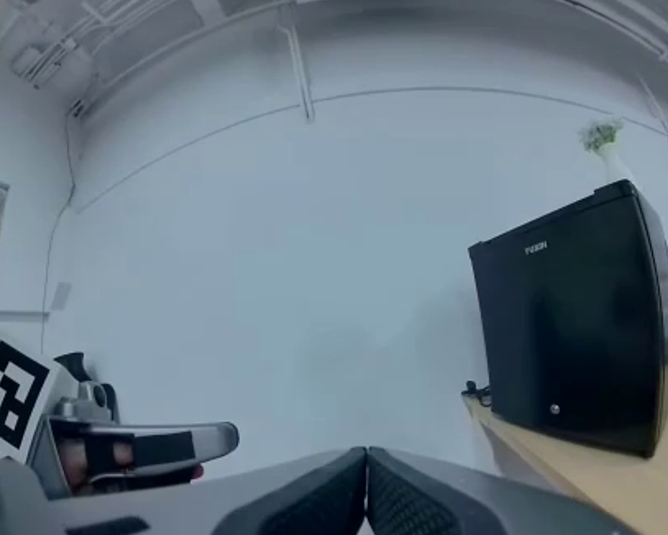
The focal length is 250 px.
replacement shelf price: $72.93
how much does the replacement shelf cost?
the replacement shelf costs $72.93.

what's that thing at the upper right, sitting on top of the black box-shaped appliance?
it's a plant or bunch of flowers in a white vase.

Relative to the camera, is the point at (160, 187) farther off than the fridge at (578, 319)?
yes

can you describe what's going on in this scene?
a gripper is in front of a big, mostly bare pale wall, with pipes running along the ceiling. on the right, a black mini fridge sits on a light wooden surface with a plant in a white vase on top. on the left, someone's fingers show through a grey device next to a black and white square marker.

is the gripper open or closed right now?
it looks closed, with the two fingertips touching.

